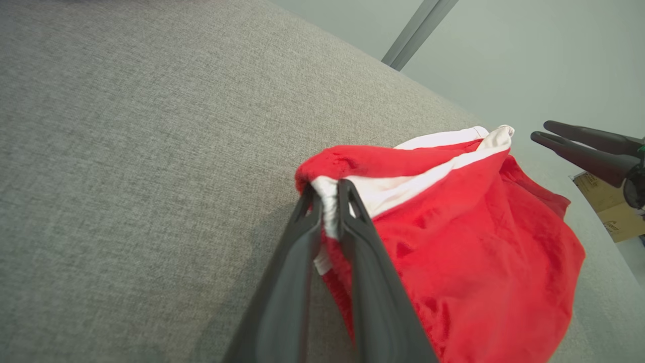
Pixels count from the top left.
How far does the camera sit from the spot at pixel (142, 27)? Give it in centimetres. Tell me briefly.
Estimated at 16.1 centimeters.
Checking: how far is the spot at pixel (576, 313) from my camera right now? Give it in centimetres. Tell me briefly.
22.0 centimeters from the camera.
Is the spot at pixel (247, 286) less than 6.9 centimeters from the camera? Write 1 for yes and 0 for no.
0
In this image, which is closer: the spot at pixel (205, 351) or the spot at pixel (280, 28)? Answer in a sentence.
The spot at pixel (205, 351) is in front.
